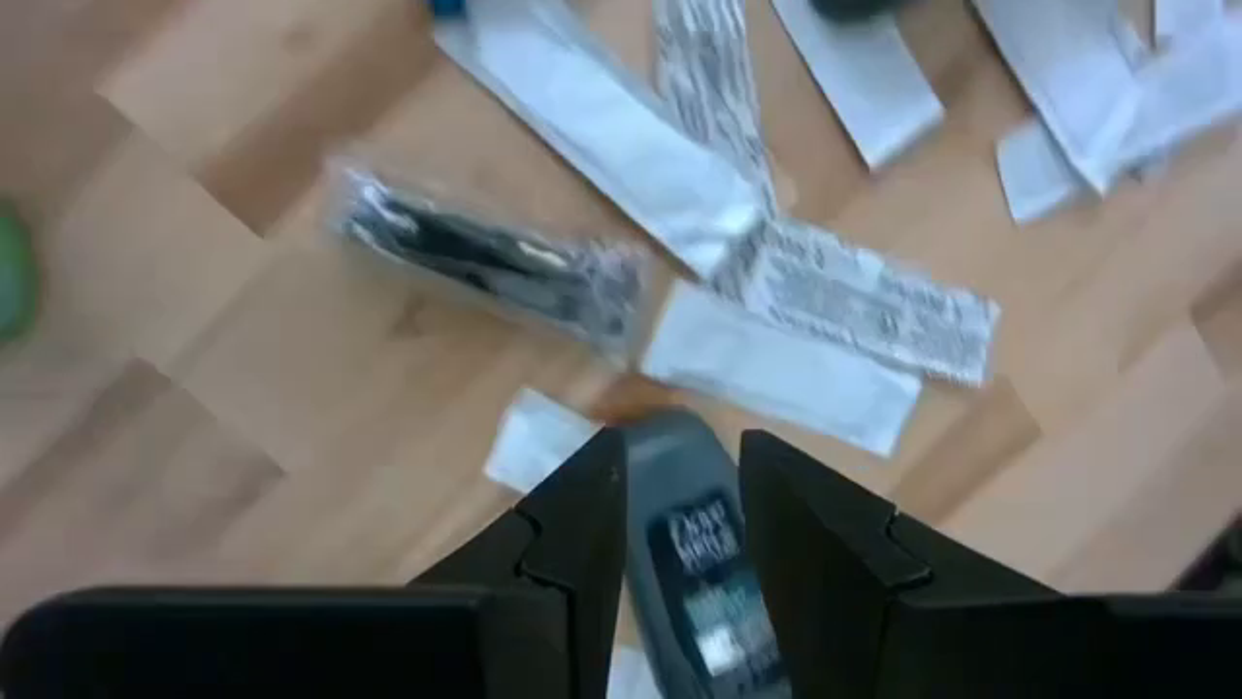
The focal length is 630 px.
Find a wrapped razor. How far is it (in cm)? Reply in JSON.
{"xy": [488, 255], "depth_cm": 15.8}
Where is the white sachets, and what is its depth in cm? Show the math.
Pixel: (777, 369)
Endpoints: (764, 416), (796, 337)
Apparent size = √((796 − 764)² + (416 − 337)²) = 85 px
True size ≈ 2.6 cm
Distance from the camera = focal length × true size / apparent size = 630 × 2.6 / 85 = 19.3 cm
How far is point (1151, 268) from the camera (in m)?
0.218
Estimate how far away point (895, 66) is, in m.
0.178
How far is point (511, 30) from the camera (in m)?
0.150
